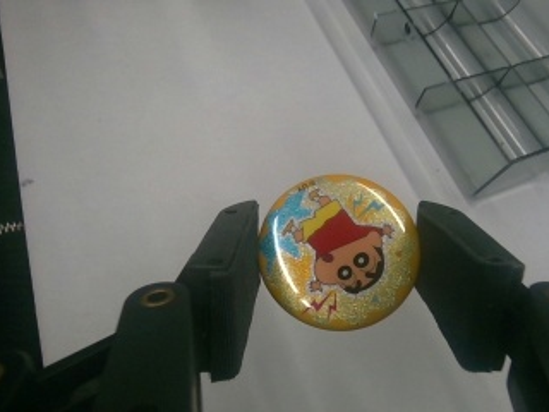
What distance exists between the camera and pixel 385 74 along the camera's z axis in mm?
232

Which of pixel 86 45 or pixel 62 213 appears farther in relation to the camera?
pixel 86 45

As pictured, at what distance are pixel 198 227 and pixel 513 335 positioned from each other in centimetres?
14.3

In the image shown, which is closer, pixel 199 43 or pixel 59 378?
pixel 59 378

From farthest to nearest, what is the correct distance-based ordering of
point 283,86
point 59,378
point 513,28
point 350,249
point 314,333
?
point 513,28
point 283,86
point 314,333
point 350,249
point 59,378

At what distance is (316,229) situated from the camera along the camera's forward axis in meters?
0.09

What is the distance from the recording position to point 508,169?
16.1cm

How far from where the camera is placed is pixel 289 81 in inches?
8.87

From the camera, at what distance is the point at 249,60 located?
230 millimetres

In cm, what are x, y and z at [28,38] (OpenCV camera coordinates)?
(-14.3, -9.8, 22.6)

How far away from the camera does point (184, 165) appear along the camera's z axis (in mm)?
197

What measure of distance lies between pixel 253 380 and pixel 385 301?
96 millimetres

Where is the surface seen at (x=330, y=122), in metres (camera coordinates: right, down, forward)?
(0.033, -0.048, 0.214)

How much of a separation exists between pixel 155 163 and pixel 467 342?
0.17 meters

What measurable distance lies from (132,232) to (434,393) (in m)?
0.15

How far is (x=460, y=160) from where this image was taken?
19.0 centimetres

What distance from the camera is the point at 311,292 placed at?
0.272ft
